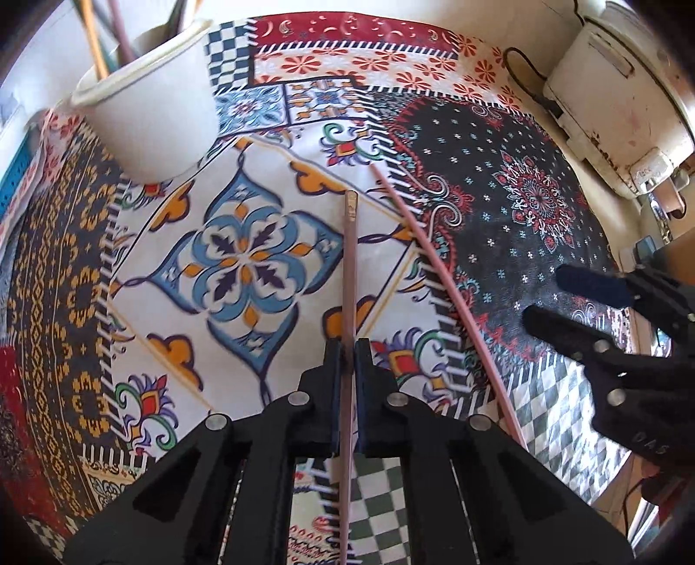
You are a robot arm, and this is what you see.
Out of the spot at x=256, y=74 and the spot at x=311, y=184, which one is the farther away?
=> The spot at x=256, y=74.
Out of the spot at x=361, y=126 and the spot at x=492, y=78, which one is the farther away?
=> The spot at x=492, y=78.
Out of the spot at x=142, y=406 and the spot at x=246, y=465, which one is the farther away?
=> The spot at x=142, y=406.
what depth is the spot at x=410, y=69 at
=> 22.0 cm.
What's the length of the vector from the spot at x=311, y=184 to the spot at x=410, y=69?
=> 20.4 cm.
